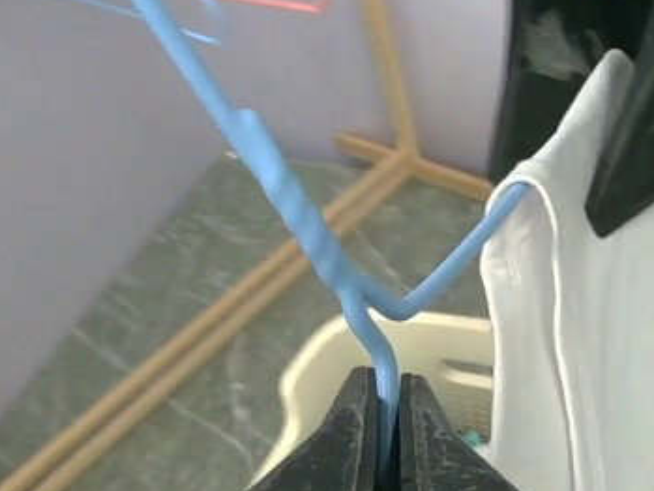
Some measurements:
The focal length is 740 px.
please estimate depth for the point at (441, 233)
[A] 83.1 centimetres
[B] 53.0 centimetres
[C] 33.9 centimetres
[A]
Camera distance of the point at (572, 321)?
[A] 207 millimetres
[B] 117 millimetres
[A]
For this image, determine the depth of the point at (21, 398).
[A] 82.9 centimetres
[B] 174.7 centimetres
[A]
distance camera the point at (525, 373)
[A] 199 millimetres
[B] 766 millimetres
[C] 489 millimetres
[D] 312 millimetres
[A]
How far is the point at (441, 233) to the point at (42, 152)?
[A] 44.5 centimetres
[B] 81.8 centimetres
[A]
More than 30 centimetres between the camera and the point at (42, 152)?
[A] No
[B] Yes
[B]
